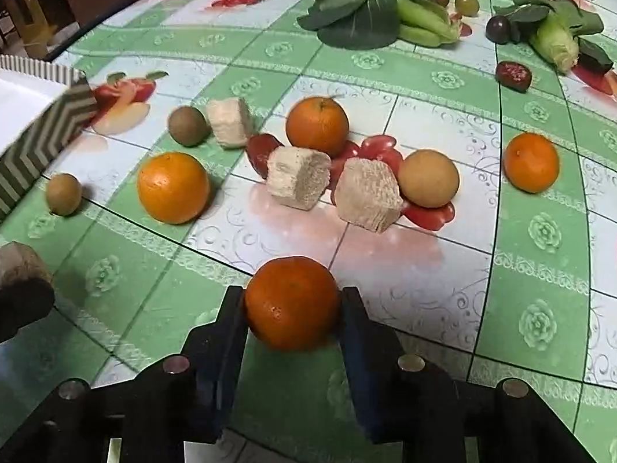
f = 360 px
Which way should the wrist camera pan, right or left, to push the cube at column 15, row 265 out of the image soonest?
right
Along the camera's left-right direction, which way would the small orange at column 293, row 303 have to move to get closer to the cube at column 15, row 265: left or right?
left
